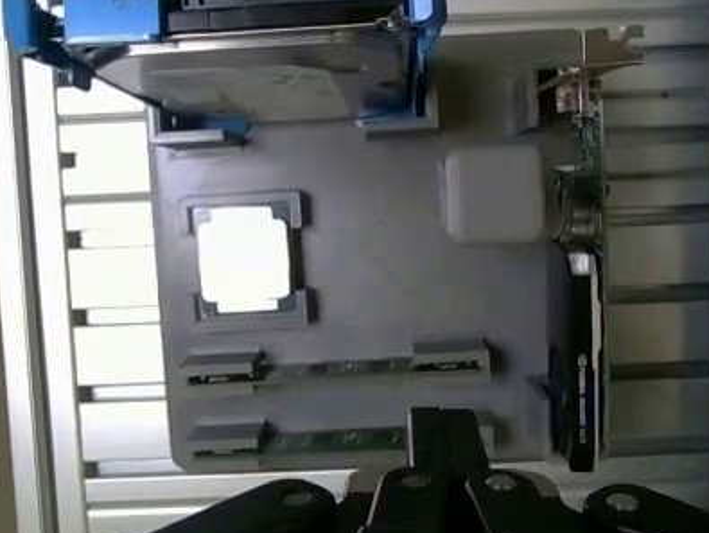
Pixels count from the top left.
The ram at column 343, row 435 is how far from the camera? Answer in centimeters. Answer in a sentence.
The ram at column 343, row 435 sits 35.1 cm from the camera.
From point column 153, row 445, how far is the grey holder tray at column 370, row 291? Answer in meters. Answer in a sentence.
From point column 153, row 445 to the grey holder tray at column 370, row 291 it is 0.139 m.
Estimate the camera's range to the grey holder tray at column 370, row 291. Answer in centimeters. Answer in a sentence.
From the viewpoint of this photo, the grey holder tray at column 370, row 291 is 34.8 cm away.
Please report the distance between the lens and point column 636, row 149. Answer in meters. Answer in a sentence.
Point column 636, row 149 appears at a camera distance of 0.346 m.
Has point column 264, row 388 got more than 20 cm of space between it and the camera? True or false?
true
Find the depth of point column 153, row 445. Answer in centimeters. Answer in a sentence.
In camera coordinates, point column 153, row 445 has a depth of 37.0 cm.
